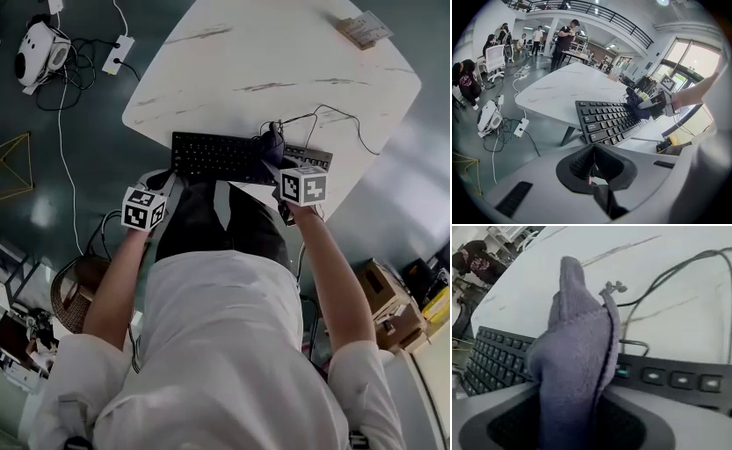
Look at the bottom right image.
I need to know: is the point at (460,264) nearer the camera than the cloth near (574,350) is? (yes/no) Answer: No.
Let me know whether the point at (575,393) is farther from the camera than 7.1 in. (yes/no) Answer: No.
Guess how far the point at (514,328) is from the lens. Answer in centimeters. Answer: About 22.8 cm.
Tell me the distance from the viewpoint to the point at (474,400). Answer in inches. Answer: About 2.5 in.
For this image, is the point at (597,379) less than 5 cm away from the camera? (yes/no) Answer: No.
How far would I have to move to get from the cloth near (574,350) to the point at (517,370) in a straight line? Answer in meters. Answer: About 0.109 m.
